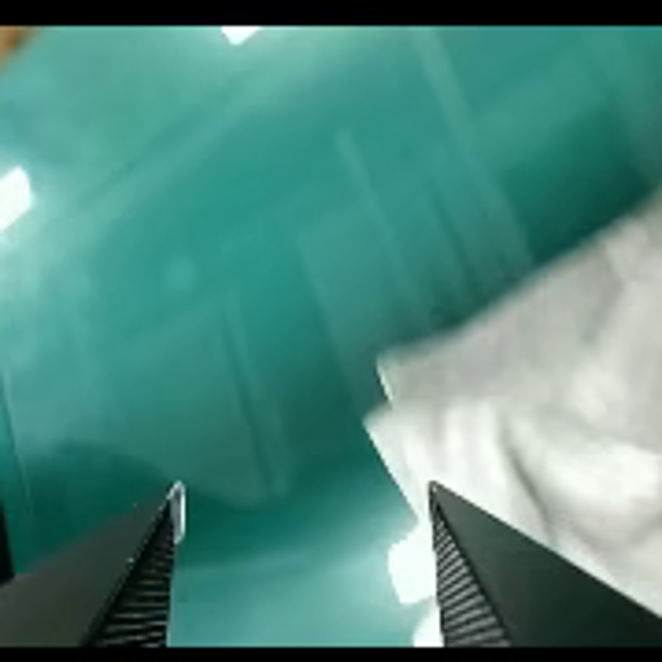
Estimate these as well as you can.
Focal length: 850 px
* **range to pixel 612,249 (cm):** 29.1
* **pixel 541,586 ↔ pixel 612,249 distance (cm):** 19.4
* **direct distance pixel 64,175–pixel 534,105 (cm):** 25.3
* **camera-to-pixel 478,334 distance (cm):** 30.7
* **nearer item, pixel 541,586 vs pixel 534,105:** pixel 541,586
